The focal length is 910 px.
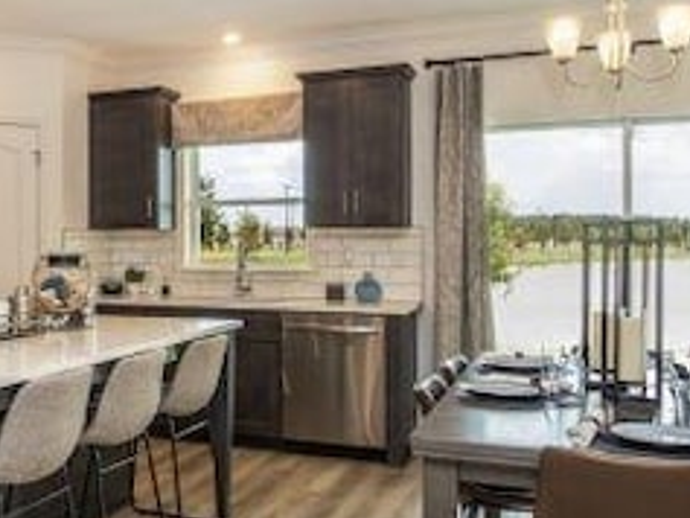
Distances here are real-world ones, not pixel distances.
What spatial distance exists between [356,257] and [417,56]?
53.3 inches

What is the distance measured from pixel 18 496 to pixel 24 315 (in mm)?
737

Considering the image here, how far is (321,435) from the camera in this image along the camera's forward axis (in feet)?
18.4

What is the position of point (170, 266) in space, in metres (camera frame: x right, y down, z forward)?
(-1.30, 0.05, 6.64)

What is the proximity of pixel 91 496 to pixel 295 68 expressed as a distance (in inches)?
135

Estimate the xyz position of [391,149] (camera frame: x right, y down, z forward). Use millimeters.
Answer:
(250, -685, 5907)

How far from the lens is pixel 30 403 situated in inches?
98.5

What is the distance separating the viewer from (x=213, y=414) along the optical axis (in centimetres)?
429

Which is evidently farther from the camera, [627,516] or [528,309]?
[528,309]

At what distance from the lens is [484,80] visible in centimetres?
600

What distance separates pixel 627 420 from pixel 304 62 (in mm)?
3942

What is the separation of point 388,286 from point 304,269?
1.95 feet

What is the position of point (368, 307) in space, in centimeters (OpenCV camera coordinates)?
(11, 29, 583)

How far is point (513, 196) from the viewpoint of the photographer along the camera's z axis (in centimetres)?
609

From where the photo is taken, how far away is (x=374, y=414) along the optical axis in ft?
18.2

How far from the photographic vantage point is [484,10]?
5.73 meters

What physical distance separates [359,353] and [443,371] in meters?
1.68

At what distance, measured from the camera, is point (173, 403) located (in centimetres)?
369

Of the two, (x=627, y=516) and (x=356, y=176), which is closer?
(x=627, y=516)

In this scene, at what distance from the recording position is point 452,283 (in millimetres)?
5906
